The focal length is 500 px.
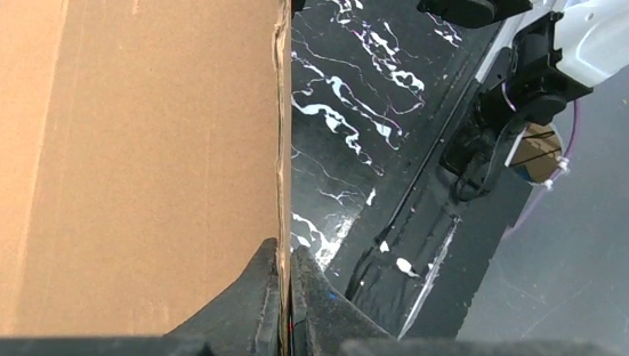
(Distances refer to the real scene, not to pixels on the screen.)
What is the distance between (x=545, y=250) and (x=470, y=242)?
3.94 inches

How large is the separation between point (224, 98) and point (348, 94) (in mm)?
411

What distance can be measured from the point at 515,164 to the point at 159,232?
53.2 centimetres

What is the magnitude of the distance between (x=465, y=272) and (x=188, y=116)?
1.449ft

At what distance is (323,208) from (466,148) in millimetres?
190

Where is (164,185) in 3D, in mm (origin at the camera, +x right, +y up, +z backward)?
(-55, -3, -178)

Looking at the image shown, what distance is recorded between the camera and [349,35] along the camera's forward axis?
0.602 metres

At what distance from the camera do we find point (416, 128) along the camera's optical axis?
589 mm

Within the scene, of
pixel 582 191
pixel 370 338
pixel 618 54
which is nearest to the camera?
pixel 370 338

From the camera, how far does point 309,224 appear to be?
1.696 feet

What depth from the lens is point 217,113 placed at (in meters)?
0.178

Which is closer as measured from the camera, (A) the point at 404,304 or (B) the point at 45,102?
(B) the point at 45,102

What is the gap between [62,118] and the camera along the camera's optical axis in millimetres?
201

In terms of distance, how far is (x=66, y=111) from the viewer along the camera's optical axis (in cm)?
20.1

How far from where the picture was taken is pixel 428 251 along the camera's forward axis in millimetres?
546

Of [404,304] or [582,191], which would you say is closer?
[404,304]

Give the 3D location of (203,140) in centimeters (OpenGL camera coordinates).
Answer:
(-4.0, 1.3, -17.7)

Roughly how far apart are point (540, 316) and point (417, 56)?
338 mm

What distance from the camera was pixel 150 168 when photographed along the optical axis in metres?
0.182

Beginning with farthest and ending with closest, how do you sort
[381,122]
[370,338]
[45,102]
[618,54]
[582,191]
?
[582,191] → [381,122] → [618,54] → [45,102] → [370,338]

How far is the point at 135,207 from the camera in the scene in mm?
180

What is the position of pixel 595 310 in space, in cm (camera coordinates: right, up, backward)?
(32.8, -15.6, -58.2)

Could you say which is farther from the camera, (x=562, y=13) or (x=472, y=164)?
(x=472, y=164)
